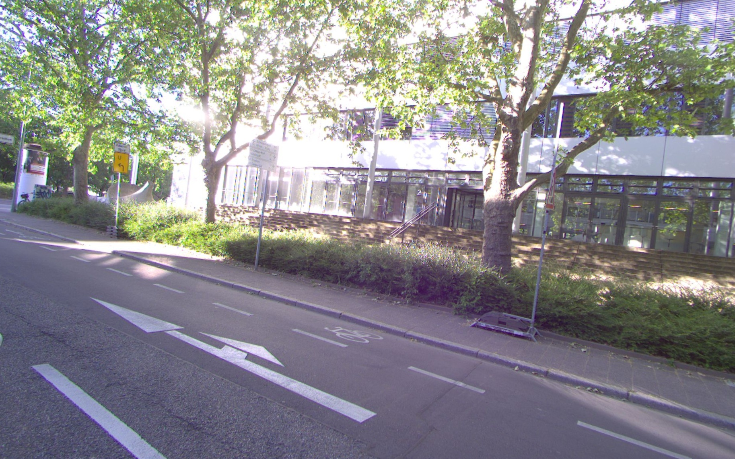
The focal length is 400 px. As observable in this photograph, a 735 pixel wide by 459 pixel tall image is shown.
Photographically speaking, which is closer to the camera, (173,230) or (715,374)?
(715,374)

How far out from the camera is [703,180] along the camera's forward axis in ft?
53.7

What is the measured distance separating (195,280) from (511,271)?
7.36m

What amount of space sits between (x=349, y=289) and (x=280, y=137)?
22.5 m

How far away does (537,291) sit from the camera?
23.2ft

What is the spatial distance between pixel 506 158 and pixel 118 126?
20.7m

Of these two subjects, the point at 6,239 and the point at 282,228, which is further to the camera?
the point at 282,228

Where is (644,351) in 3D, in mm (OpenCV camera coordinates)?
(4662, 1984, 6571)

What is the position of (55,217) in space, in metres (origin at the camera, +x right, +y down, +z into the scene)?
(-14.96, -0.56, 19.34)

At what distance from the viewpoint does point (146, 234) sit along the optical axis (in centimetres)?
1469

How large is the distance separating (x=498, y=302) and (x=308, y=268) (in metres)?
5.08

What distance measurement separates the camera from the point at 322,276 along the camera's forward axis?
1046cm

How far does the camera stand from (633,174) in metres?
17.6

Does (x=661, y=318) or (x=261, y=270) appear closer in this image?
(x=661, y=318)

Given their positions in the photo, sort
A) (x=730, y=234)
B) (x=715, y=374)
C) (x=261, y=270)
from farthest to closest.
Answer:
(x=730, y=234), (x=261, y=270), (x=715, y=374)

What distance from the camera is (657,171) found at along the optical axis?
56.0 ft

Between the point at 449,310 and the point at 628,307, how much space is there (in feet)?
11.0

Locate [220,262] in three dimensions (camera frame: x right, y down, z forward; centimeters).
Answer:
(-453, 98, 1236)

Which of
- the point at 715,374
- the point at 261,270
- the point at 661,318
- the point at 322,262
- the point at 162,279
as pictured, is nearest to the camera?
the point at 715,374

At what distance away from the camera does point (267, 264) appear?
11.5 m

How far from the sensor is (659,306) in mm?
7137

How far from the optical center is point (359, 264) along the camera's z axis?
980cm

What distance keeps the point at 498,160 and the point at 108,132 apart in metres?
23.9
